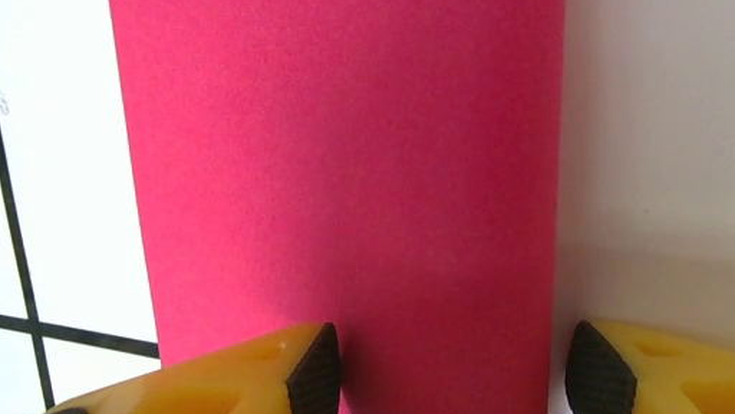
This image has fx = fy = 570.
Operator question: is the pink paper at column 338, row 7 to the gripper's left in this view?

yes

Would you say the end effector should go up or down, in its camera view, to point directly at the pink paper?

Going by the hand-eye camera, the hand must shift toward the pink paper up.

